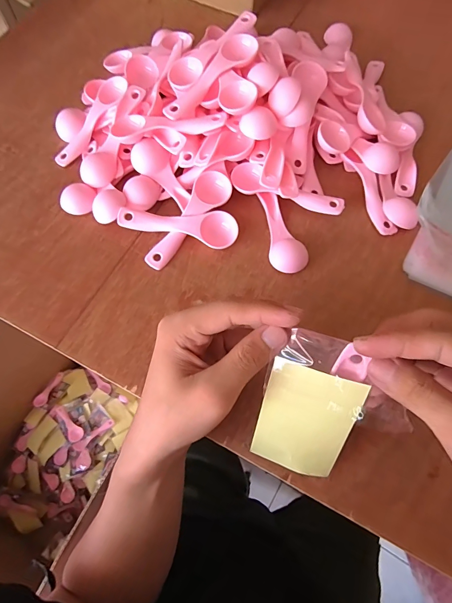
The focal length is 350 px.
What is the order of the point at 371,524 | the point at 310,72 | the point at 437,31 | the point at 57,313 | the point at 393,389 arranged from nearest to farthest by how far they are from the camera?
the point at 393,389
the point at 371,524
the point at 57,313
the point at 310,72
the point at 437,31

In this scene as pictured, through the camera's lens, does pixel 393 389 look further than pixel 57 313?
No

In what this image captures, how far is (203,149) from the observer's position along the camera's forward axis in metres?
0.35

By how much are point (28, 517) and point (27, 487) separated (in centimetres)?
9.9

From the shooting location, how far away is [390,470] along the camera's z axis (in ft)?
0.89

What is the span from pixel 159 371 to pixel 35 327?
0.16 meters

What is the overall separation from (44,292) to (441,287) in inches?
14.66

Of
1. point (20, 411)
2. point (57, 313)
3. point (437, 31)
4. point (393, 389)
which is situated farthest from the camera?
point (20, 411)

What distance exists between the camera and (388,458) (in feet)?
0.90

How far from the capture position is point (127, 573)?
29.5 cm

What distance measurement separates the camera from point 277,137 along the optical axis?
35.2 centimetres

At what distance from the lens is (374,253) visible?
347mm

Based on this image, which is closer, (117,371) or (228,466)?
(117,371)

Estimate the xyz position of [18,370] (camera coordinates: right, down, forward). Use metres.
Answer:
(-0.548, 0.183, 0.927)

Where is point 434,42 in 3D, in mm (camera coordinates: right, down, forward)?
(289, -359, 485)

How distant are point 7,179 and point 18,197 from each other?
0.03m

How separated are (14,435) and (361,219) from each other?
3.700 feet

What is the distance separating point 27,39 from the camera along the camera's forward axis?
18.58 inches

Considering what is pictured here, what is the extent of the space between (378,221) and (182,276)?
0.20 meters

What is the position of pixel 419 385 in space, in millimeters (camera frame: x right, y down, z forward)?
(105, 46, 191)

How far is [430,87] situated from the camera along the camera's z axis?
44.7 centimetres

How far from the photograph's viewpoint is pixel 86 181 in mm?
366
